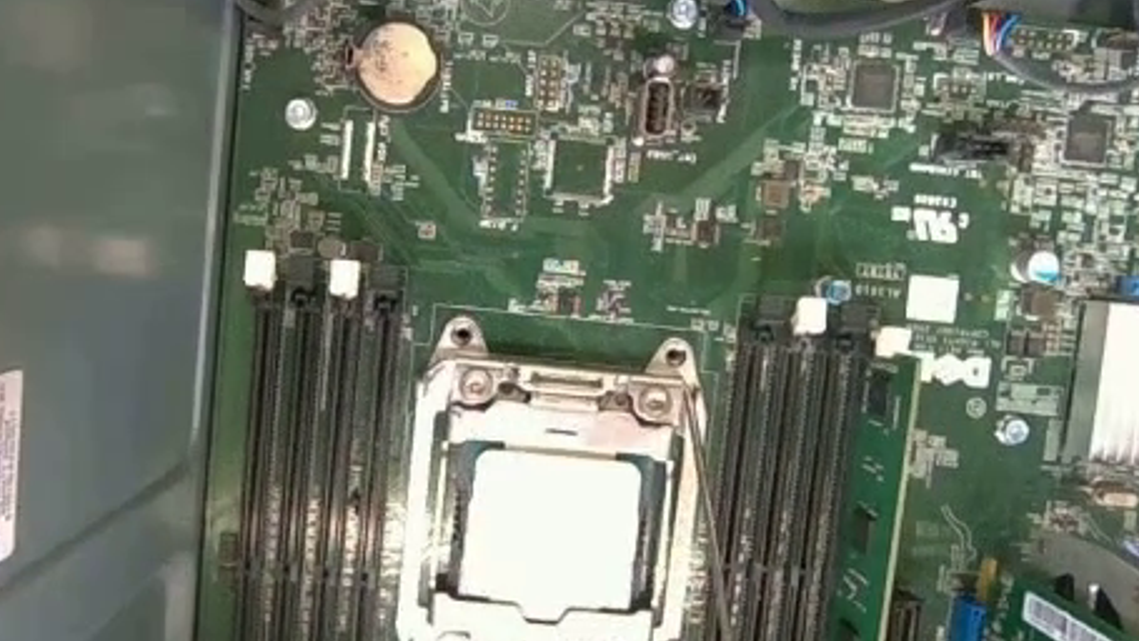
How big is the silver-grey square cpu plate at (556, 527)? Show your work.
Physical size ≈ 4.6 cm
Edge pixels: (464, 529), (639, 543)
Size in pixels = sqrt((639 - 464)^2 + (543 - 529)^2) = 176 px
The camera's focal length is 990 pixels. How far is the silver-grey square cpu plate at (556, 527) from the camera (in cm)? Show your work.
Distance from the camera = focal length * physical size / size in pixels = 990 * 4.6 / 176 = 25.9 cm
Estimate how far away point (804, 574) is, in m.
0.265
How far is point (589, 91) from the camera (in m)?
0.257
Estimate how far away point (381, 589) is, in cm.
26.5
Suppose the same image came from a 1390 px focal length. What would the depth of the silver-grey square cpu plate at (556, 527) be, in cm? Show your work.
Distance from the camera = focal length * physical size / size in pixels = 1390 * 4.6 / 176 = 36.3 cm
